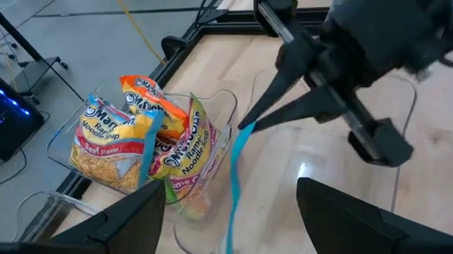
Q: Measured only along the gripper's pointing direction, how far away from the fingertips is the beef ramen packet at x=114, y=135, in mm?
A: around 210mm
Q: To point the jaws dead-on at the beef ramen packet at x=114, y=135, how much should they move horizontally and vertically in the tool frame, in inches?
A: left: 5.0in, then down: 1.8in
